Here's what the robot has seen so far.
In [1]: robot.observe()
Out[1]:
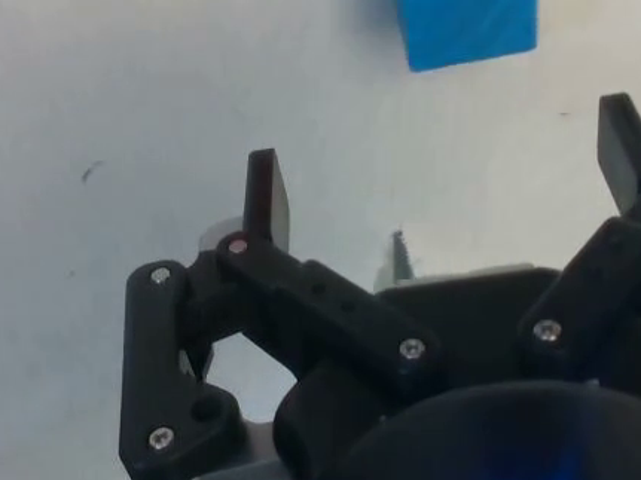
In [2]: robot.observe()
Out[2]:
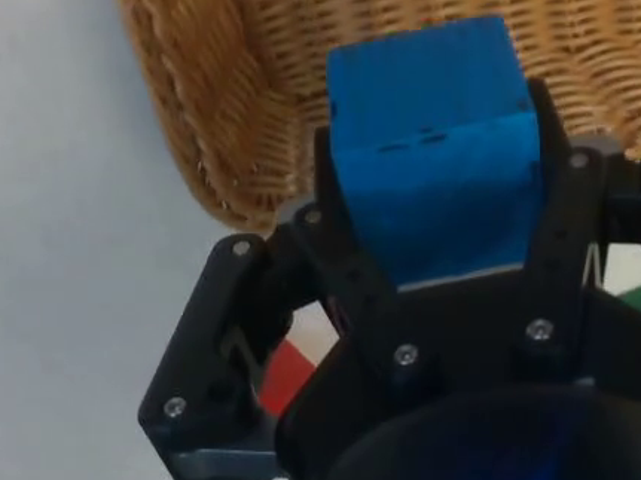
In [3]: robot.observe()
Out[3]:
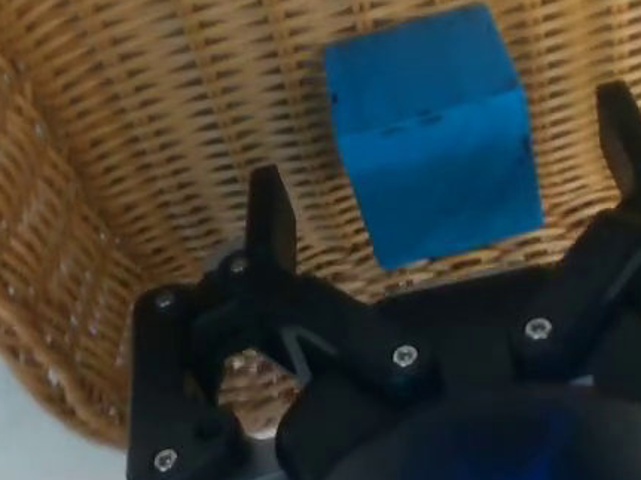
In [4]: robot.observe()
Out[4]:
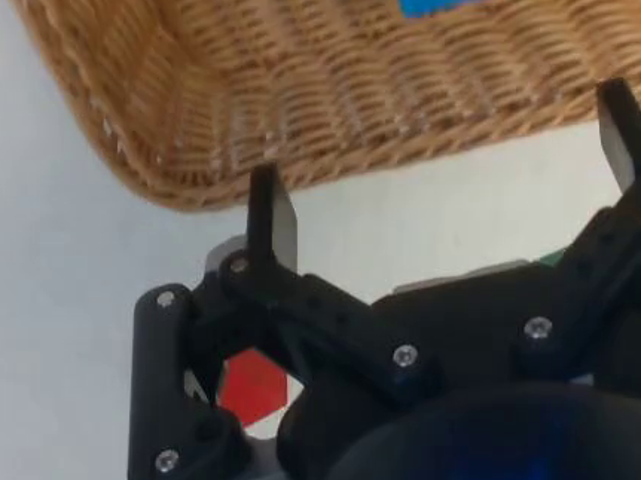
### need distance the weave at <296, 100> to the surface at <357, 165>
0.041 m

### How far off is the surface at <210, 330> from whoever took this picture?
0.177 m

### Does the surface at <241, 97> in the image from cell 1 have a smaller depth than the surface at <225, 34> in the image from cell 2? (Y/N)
N

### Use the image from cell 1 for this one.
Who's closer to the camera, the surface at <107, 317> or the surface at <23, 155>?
the surface at <23, 155>

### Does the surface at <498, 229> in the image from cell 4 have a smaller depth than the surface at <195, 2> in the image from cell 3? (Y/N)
N

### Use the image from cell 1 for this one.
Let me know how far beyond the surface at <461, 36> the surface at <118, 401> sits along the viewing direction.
0.206 m

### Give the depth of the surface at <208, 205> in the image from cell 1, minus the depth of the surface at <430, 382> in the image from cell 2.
0.318 m

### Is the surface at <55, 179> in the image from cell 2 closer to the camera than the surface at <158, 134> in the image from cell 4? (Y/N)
N

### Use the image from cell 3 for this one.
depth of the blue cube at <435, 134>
0.243 m

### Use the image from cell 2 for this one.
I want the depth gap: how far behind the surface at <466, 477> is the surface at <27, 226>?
0.322 m

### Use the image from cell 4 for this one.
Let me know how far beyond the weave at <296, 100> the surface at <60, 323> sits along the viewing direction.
0.127 m

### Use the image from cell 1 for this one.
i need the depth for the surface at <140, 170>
0.437 m

